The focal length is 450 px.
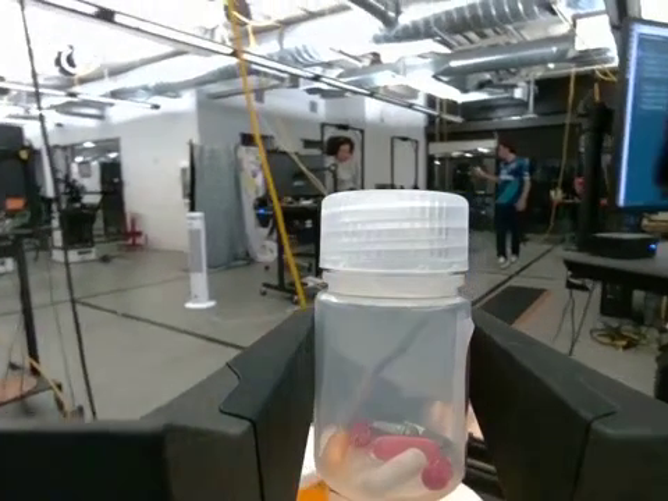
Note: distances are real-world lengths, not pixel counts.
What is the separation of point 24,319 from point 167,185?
11.438 ft

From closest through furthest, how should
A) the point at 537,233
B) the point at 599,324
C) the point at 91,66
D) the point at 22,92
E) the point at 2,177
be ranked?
the point at 2,177 < the point at 599,324 < the point at 22,92 < the point at 91,66 < the point at 537,233

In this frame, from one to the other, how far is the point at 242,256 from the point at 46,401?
3.376 m

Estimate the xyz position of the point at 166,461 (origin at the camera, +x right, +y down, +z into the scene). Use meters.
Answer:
(-0.014, 0.018, 0.038)

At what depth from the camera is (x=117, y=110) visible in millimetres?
5519

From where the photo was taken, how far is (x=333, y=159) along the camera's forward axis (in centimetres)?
473.4

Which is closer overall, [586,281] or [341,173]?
[586,281]

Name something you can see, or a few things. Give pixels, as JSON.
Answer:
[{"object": "clear bottle", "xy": [391, 363]}]

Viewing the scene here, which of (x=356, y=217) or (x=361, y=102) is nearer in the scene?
(x=356, y=217)

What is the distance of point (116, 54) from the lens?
510.4 centimetres

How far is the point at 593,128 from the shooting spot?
42.88 inches

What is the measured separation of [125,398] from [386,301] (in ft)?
9.094

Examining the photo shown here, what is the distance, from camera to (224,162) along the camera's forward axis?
527.2 centimetres

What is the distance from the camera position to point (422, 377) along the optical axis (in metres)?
0.090

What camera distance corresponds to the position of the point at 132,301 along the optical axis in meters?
4.366

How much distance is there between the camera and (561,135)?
210.25 inches

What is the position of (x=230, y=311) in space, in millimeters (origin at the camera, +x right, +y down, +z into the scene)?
(-919, 539, 4029)

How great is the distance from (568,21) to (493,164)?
184.5cm
